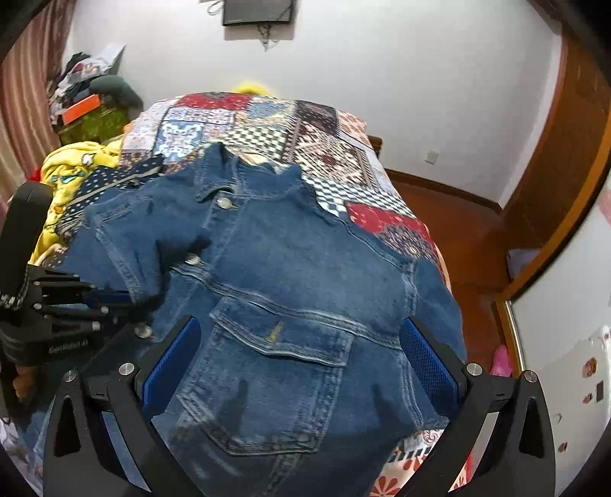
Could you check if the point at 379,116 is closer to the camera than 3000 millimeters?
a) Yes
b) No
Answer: a
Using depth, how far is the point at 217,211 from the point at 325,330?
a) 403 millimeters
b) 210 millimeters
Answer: b
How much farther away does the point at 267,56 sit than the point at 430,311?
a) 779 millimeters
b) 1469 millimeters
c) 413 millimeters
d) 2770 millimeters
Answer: a
